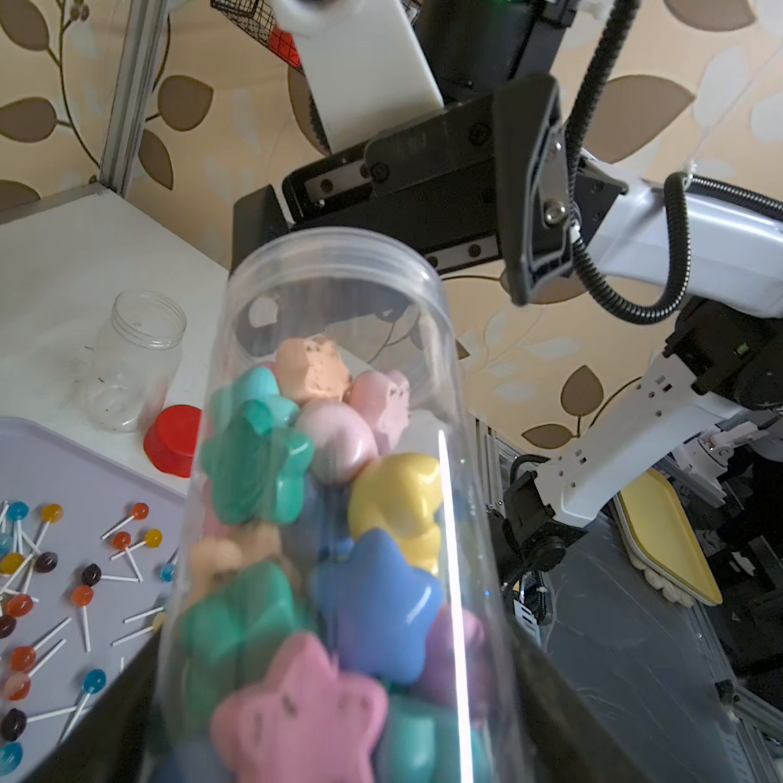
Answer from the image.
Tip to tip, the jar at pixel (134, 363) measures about 13.8 cm.
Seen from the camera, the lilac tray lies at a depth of 37.4 cm.
